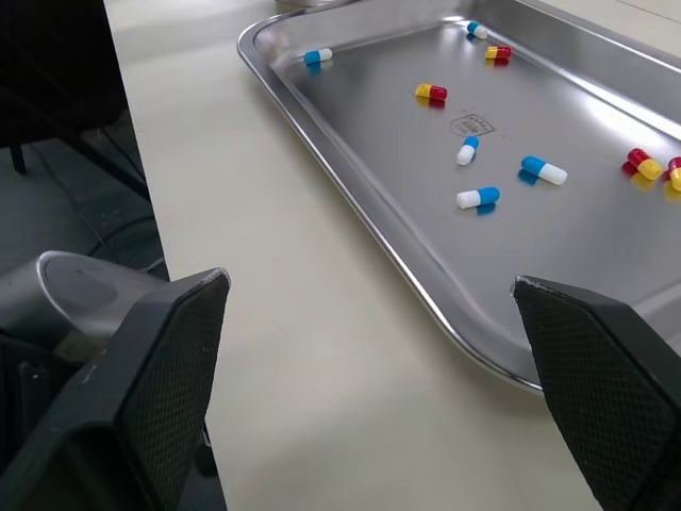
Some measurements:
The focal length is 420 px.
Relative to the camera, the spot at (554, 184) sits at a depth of 20.1 centimetres.
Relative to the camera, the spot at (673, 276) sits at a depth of 16.2 centimetres.
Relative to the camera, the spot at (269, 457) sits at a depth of 12.7 centimetres.
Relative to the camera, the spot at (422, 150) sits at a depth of 22.4 centimetres.
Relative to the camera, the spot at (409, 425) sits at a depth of 13.1 centimetres.
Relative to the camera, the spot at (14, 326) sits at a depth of 29.6 centimetres.
